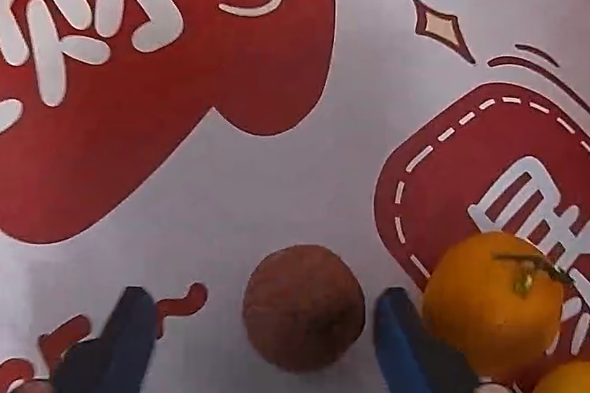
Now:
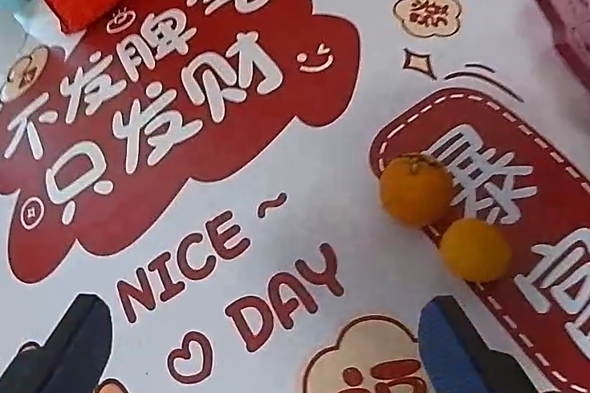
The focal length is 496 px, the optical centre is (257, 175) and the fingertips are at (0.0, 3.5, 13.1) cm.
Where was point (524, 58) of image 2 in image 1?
out of view
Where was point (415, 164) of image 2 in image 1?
[524, 275]
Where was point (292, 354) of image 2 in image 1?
out of view
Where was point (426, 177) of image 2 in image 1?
[540, 302]
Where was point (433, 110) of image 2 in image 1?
[479, 122]
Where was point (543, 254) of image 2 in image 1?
out of view
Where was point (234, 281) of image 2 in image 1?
out of view
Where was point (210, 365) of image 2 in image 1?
out of view
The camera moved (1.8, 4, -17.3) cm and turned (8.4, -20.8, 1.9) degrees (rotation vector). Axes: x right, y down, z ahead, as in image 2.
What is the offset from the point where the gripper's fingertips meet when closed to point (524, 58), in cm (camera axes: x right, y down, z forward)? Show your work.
In image 1: out of view, so can't triangulate
Depth ≈ 29.1 cm
Right of the camera ≈ 17.9 cm
Down from the camera ≈ -7.8 cm
Offset = (right, down, depth) - fingertips = (17.9, -7.8, 29.1) - (0.0, 3.5, 13.1) = (17.9, -11.3, 16.0) cm
Between the fingers? no
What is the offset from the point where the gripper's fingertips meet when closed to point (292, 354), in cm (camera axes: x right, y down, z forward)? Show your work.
In image 1: out of view, so can't triangulate
Depth ≈ 25.1 cm
Right of the camera ≈ 1.9 cm
Down from the camera ≈ 9.5 cm
Offset = (right, down, depth) - fingertips = (1.9, 9.5, 25.1) - (0.0, 3.5, 13.1) = (1.9, 6.0, 12.0) cm
Between the fingers? no
